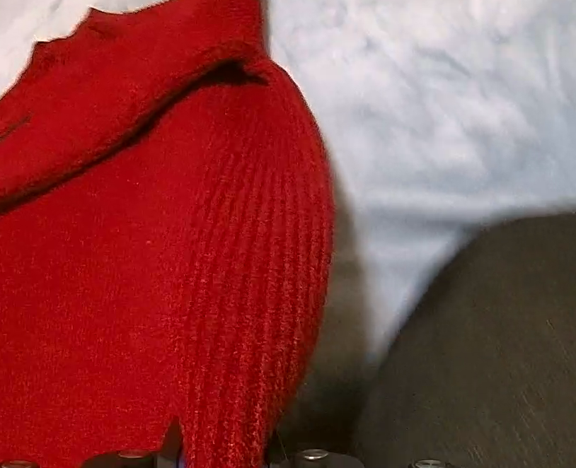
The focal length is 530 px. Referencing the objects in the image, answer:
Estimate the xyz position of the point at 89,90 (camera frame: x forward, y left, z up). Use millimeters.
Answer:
(448, 175, 135)

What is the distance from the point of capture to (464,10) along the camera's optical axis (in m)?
0.384

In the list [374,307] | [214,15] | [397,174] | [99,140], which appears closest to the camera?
[374,307]

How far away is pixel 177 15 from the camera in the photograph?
46.4cm

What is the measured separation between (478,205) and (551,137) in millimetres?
71

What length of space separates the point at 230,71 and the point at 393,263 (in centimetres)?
19.0

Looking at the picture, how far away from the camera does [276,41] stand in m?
0.446

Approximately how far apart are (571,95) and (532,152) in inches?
2.31

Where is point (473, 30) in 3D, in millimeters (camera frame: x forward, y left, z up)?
(370, -144, 159)

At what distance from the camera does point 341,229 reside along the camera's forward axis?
12.64 inches

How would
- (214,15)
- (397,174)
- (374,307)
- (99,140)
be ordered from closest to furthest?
(374,307)
(397,174)
(99,140)
(214,15)

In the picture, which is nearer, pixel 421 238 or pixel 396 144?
pixel 421 238

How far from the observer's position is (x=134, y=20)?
517 mm

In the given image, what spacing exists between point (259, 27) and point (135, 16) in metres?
0.174

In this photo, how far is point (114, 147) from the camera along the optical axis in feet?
1.223

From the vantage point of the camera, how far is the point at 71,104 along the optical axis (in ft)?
1.469

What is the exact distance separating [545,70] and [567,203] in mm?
110

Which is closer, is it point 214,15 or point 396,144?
point 396,144

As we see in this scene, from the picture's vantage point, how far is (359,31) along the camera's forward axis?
0.414 m

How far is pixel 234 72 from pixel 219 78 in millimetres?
12

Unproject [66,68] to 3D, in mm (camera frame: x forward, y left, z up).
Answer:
(519, 230, 185)

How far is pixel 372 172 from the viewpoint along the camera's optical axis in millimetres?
335

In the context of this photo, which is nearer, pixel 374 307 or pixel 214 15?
pixel 374 307
